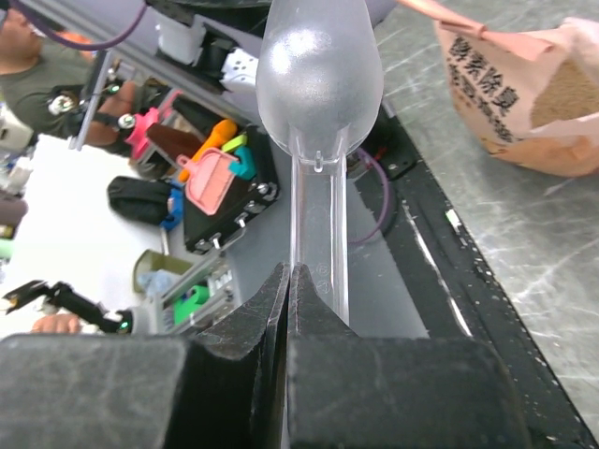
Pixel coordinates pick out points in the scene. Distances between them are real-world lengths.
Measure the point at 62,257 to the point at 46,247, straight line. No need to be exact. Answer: Roughly 11cm in a straight line.
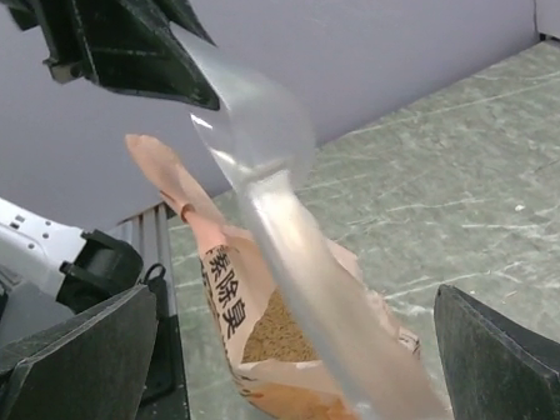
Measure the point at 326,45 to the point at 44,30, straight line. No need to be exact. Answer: Roughly 57cm in a straight line.
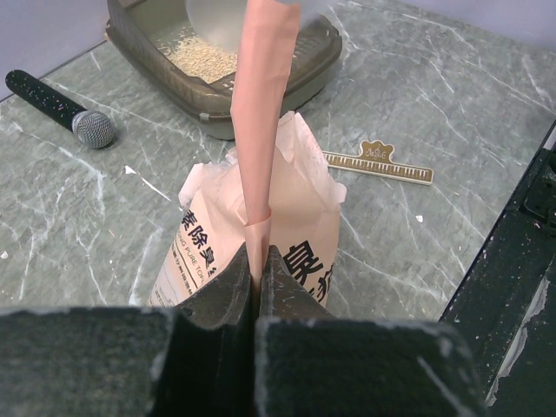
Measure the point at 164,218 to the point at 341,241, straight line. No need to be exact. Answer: Roughly 22cm in a straight line.
